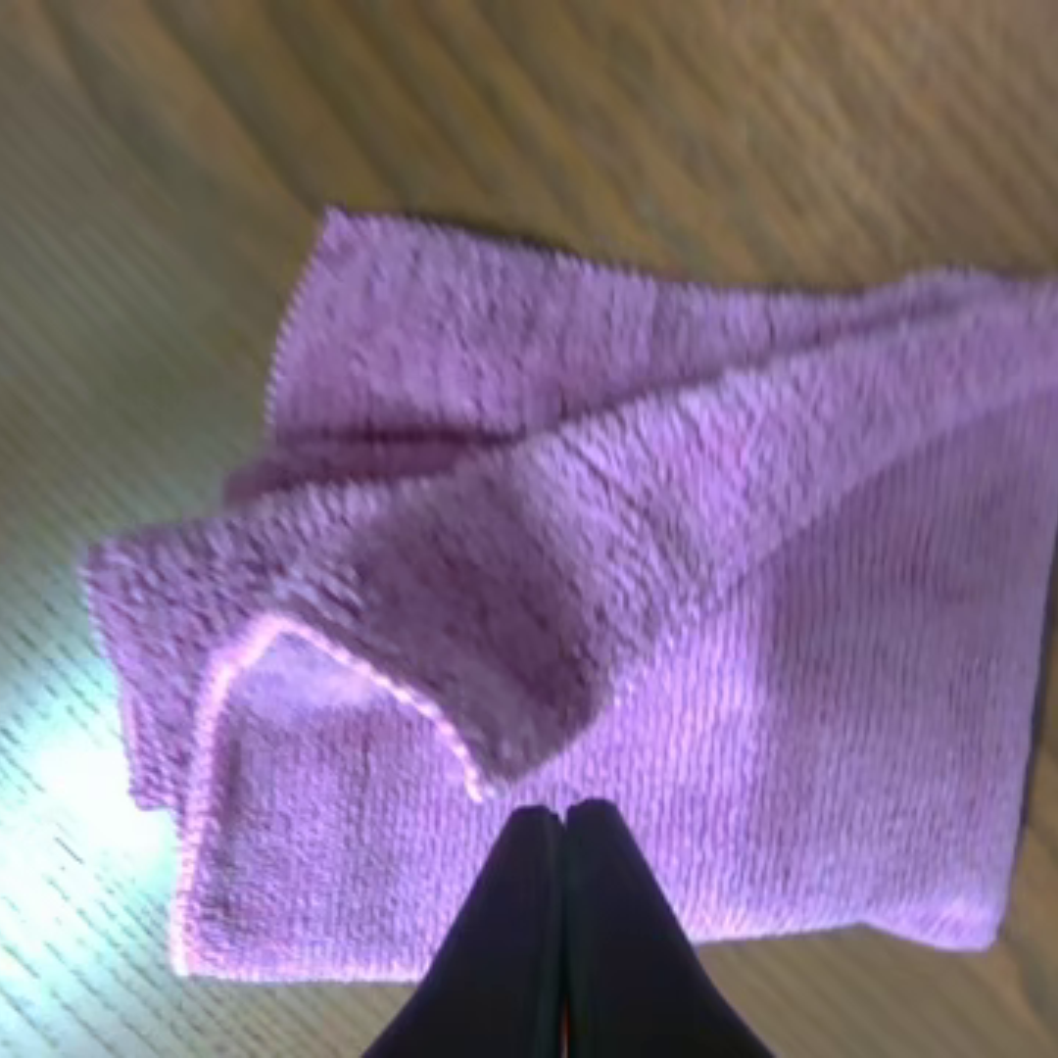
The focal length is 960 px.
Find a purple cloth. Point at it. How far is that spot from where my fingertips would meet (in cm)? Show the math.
Where the fingertips would meet: at (547, 875), depth ≈ 9.5 cm
Purple cloth: at (621, 556), depth ≈ 17.2 cm
Forward = object depth - fingertip depth = 17.2 - 9.5 = 7.7 cm
Right of the fingertips ≈ 1.3 cm
Down from the fingertips ≈ -2.9 cm
Straight-line distance = √(forward² + right² + down²) = √(7.7² + 1.3² + (-2.9)²) = 8.3 cm
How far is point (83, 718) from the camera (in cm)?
19.5
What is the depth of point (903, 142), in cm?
17.8
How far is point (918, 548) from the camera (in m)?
0.182
